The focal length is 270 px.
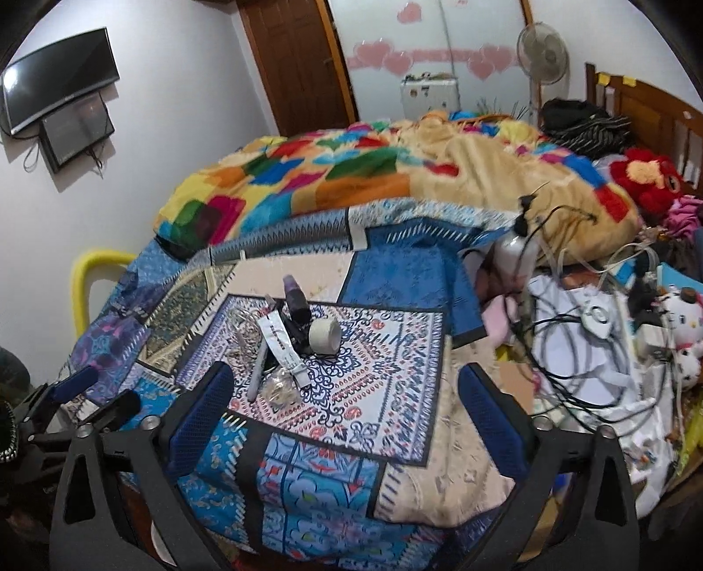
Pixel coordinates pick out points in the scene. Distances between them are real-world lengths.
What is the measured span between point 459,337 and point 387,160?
37.4cm

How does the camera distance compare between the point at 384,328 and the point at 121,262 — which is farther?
the point at 121,262

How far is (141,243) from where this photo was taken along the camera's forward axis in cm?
113.2

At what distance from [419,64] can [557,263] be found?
1772 mm

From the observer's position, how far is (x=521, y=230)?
302 millimetres

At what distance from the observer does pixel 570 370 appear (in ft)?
0.840

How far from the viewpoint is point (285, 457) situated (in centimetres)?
21.5

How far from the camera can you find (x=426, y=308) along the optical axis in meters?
0.296

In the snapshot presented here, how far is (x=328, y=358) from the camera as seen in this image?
284 millimetres

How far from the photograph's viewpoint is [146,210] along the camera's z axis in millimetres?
1151

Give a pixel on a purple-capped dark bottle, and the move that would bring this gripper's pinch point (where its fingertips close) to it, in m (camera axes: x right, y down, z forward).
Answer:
(295, 301), offset (-0.058, -0.024, 0.189)

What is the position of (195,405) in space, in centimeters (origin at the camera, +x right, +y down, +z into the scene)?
(-5.4, 4.2, 8.2)

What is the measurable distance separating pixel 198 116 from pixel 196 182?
51.04 inches

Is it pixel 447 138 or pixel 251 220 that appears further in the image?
pixel 447 138

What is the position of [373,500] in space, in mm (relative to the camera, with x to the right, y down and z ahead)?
(25, 173, 174)

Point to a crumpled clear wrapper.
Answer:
(277,389)

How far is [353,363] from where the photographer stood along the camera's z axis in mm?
272

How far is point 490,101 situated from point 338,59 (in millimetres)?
1102

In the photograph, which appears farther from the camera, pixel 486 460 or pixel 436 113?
pixel 436 113
